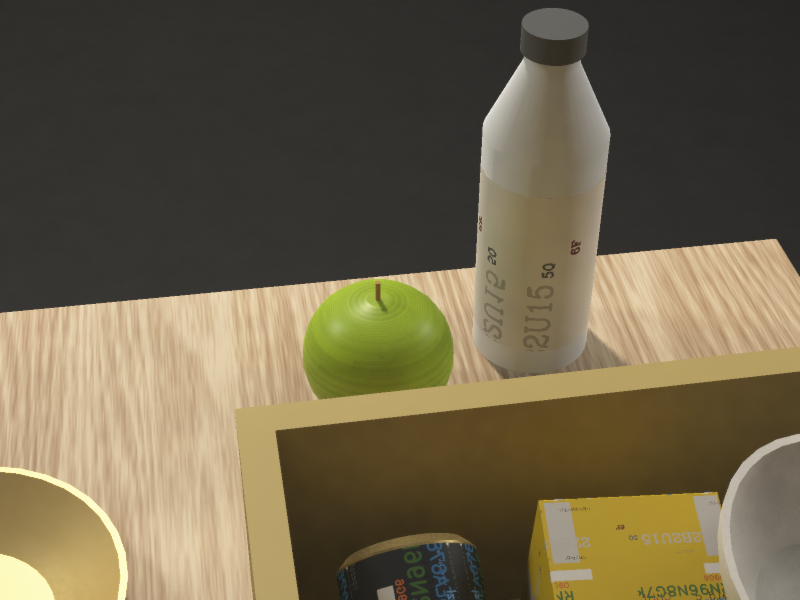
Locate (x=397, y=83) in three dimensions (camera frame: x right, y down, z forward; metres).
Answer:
(-0.004, -0.331, 2.150)

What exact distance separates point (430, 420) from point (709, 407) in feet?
0.367

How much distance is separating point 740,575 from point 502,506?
0.374 ft

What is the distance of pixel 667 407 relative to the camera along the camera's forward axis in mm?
548

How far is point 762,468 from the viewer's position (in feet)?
1.619

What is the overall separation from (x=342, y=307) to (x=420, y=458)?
0.138 meters

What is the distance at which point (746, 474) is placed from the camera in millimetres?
482

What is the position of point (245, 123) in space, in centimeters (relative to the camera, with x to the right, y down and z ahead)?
(-22.6, -25.8, 205.9)

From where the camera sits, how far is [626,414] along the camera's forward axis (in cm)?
54.7

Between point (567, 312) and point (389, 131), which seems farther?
point (389, 131)

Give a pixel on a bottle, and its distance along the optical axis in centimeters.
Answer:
(540,202), 65.7 centimeters

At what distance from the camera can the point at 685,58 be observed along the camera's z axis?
7.263ft

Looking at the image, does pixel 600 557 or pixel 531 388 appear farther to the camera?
pixel 531 388

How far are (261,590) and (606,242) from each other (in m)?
1.422

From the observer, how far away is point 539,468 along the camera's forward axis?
0.558 metres

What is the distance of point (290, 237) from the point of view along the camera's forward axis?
1844mm

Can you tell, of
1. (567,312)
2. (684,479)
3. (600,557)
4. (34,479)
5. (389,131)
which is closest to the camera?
(600,557)

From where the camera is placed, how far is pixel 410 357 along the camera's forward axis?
2.138 ft
